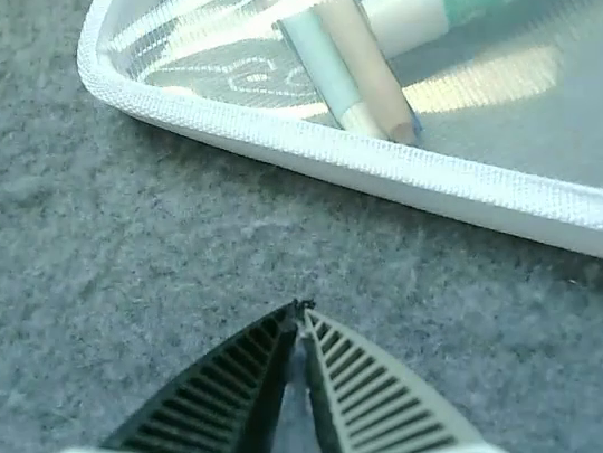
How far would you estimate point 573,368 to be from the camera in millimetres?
133

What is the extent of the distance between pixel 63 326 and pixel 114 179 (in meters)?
0.053

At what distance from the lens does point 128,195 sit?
0.180m

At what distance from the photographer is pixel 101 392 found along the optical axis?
163mm

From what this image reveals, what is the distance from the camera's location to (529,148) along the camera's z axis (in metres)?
0.150

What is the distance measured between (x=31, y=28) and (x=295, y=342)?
0.180m

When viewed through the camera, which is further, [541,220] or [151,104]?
[151,104]

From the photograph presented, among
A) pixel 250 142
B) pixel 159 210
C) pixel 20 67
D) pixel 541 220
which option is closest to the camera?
pixel 541 220

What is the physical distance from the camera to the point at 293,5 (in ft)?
0.606

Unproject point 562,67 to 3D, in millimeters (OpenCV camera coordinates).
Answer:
(80, -49, 154)

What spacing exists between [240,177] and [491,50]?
91 millimetres

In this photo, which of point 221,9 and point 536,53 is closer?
point 536,53

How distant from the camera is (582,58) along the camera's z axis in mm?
153

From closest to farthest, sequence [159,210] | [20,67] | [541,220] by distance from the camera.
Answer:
1. [541,220]
2. [159,210]
3. [20,67]

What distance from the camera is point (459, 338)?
0.464ft

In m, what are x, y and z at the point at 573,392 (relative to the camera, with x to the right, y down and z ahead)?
(0.072, 0.044, 0.131)

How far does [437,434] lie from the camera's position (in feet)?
0.272

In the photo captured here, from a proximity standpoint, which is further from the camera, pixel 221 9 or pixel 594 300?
pixel 221 9

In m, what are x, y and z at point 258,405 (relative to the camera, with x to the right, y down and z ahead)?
(-0.009, 0.035, 0.100)

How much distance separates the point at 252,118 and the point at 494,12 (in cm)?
8.6

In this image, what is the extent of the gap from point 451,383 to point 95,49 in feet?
0.546

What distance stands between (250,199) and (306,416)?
7.1 cm

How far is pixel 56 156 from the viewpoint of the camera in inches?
7.59
